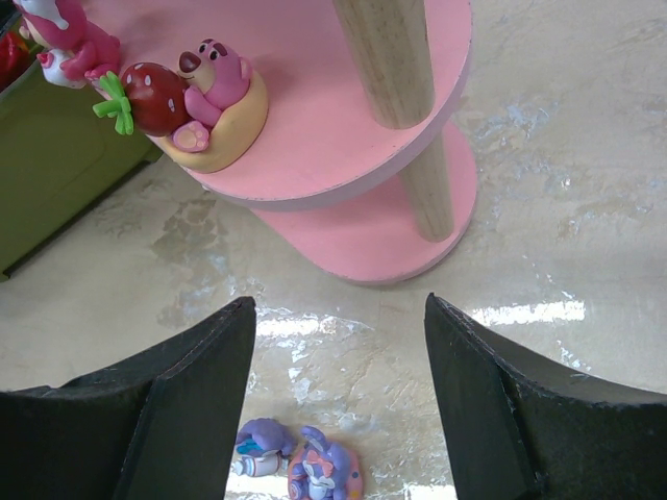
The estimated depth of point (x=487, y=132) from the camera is 15 inches.
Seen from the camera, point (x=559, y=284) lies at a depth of 13 inches.
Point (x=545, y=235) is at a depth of 13 inches.
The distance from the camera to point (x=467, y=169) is 14 inches.
